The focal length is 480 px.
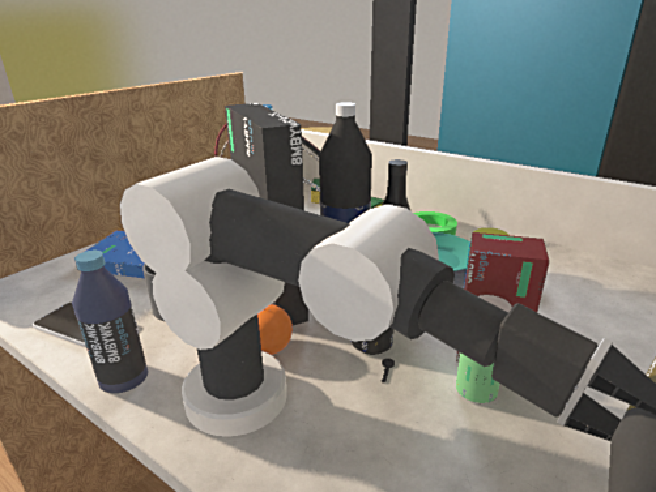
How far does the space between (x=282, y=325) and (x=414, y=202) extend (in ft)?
2.05

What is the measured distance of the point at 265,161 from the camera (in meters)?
0.63

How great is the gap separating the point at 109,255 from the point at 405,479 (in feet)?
2.31

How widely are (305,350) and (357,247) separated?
0.34m

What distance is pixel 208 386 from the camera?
0.56m

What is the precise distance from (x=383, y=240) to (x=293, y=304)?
13.46 inches

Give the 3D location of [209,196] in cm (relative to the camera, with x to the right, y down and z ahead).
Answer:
(-11.6, -4.8, 47.2)

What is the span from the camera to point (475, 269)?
0.60 metres

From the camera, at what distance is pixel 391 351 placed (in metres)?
0.69

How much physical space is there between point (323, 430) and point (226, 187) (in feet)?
1.00

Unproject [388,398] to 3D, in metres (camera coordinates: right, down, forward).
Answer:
(0.078, 0.197, 0.605)

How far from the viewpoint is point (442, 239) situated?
0.99 metres

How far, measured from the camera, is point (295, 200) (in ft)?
2.19

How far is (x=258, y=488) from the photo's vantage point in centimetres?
49.0

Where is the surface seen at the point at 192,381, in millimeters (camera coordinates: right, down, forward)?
(-169, 170, 589)

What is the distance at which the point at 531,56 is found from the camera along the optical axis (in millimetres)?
2238

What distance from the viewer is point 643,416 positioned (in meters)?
0.32

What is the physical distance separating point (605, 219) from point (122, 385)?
900 millimetres
